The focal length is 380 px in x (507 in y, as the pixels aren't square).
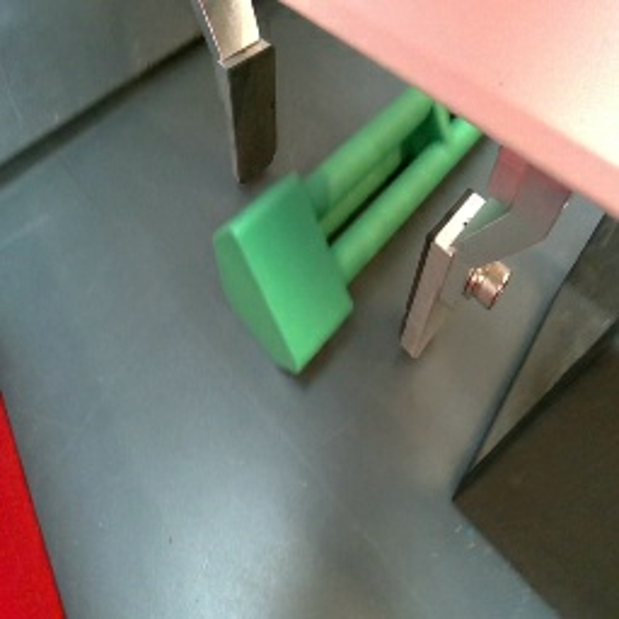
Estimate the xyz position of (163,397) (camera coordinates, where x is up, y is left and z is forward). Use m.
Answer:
(-0.022, 0.048, 0.131)

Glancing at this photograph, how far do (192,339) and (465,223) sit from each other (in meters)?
0.098

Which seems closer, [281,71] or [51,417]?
[51,417]

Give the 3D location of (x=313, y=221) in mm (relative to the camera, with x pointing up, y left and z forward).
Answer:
(21, -3, 118)

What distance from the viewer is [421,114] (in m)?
0.148

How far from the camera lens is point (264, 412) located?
0.128m

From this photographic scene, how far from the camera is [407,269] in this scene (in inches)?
5.98

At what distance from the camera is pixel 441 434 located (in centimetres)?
12.4

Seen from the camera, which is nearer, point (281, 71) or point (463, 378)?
point (463, 378)

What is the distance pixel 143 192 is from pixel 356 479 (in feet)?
0.434

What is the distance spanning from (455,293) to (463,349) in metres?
0.027

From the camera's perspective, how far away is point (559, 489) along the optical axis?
0.250ft

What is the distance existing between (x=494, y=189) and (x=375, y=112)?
108 millimetres

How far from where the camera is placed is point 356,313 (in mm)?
144

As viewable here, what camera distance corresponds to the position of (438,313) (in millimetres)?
128

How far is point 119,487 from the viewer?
119mm

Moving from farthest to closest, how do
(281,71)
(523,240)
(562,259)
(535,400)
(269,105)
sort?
(281,71)
(269,105)
(562,259)
(535,400)
(523,240)

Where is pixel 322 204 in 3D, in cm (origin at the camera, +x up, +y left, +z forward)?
(2.7, -0.7, 12.6)

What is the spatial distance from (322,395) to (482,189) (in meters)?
0.105

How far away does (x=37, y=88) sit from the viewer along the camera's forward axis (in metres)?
0.176

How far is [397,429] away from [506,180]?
65 mm

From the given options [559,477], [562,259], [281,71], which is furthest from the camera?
[281,71]

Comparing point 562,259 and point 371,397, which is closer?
point 371,397
